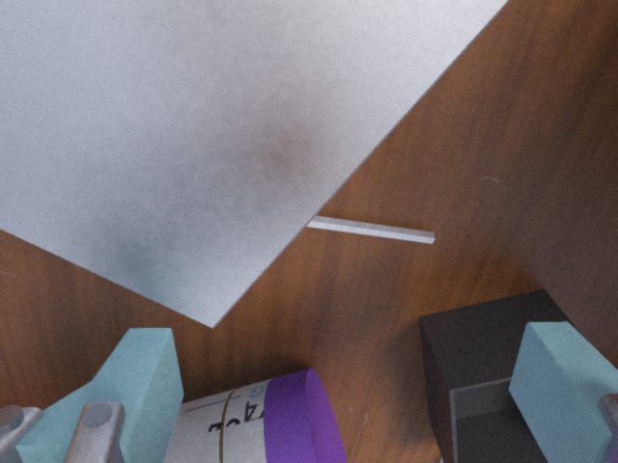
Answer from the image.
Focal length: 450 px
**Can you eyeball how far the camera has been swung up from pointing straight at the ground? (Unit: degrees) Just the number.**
33

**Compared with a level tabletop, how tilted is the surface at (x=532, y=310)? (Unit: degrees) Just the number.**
90

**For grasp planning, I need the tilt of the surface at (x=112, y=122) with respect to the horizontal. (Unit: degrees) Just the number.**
0

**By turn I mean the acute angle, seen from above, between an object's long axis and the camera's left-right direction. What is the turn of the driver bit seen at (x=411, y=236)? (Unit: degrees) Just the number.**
12

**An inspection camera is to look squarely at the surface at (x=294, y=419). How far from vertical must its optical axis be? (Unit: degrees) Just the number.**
86

